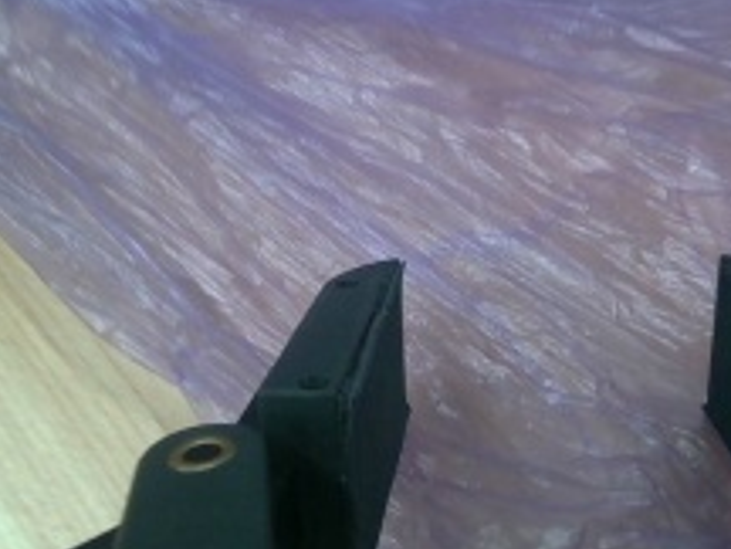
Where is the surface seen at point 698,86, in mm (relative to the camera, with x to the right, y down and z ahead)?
(62, -35, 128)

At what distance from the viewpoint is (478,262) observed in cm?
10.6

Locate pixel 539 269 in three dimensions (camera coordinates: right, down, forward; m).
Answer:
(0.025, -0.001, 0.103)

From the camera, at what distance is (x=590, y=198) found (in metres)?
0.110

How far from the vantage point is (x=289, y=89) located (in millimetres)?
142

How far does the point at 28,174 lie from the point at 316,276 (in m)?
0.062

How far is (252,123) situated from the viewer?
0.136 metres

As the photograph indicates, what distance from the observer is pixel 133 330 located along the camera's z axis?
0.129 metres

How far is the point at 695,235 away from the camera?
0.340 ft

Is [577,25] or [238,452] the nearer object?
[238,452]

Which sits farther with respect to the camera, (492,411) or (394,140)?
(394,140)

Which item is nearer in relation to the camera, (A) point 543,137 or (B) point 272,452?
(B) point 272,452

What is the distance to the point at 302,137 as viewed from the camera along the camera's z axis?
0.132 meters

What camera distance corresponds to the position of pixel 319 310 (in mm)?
85

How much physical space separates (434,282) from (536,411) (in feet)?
0.078

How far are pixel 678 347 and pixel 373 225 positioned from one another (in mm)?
49

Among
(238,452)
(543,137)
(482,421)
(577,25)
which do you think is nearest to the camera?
(238,452)

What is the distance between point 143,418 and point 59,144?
0.053 meters

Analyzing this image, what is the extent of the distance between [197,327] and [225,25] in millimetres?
73

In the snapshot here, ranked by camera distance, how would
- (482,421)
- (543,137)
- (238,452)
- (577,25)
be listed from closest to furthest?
1. (238,452)
2. (482,421)
3. (543,137)
4. (577,25)

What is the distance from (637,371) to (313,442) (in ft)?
0.152

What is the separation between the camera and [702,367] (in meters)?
0.091

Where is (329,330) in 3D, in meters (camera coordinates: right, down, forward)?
(-0.003, 0.006, 0.080)
